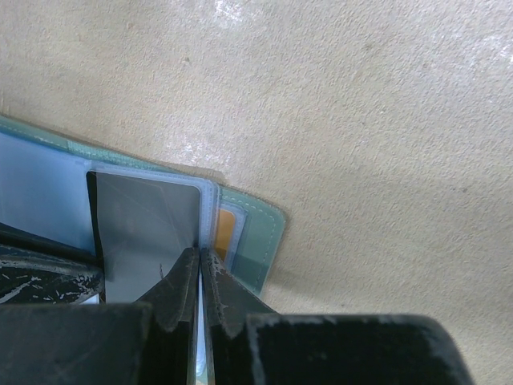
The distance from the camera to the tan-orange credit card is 5.7 in.
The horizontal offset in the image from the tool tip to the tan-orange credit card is 0.4 in right.
